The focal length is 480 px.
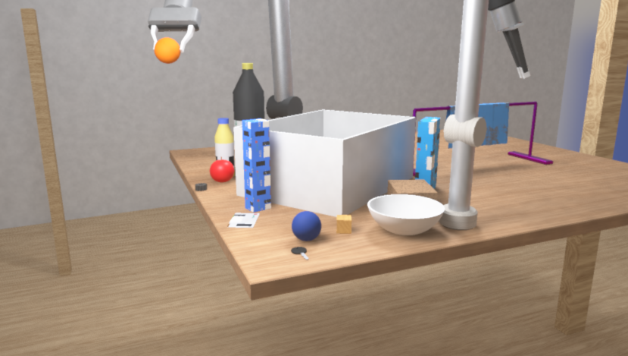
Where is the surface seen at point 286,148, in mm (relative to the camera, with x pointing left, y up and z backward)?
(61, 66, -1079)

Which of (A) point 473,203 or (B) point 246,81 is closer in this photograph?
(A) point 473,203

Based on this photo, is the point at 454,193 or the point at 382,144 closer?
the point at 454,193

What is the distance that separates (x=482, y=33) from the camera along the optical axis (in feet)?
2.907

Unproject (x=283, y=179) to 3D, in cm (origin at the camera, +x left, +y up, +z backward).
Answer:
(6.9, -0.3, -110.4)

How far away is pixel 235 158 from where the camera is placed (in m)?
1.171

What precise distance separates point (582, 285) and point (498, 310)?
403mm

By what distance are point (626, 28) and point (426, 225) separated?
57.32 inches

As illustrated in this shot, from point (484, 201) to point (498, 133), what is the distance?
41.7 centimetres

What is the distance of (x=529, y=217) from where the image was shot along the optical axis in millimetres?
1043

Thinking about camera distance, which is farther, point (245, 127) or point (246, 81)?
point (246, 81)

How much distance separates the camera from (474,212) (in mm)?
969

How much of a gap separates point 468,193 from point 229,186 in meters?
0.617

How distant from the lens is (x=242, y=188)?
118.1 centimetres

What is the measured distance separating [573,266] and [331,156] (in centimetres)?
152.9

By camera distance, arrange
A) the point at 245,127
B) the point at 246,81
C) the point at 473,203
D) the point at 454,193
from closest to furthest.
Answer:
1. the point at 454,193
2. the point at 245,127
3. the point at 473,203
4. the point at 246,81

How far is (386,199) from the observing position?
3.365 feet

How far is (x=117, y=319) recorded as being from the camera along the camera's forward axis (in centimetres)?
224.0

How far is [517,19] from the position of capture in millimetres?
1069

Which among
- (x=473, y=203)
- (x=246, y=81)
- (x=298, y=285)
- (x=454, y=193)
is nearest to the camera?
(x=298, y=285)

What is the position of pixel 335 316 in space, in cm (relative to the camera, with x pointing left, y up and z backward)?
(-9.9, -64.7, -225.8)

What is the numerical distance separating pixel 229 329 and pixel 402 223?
4.888 feet

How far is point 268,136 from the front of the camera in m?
1.054
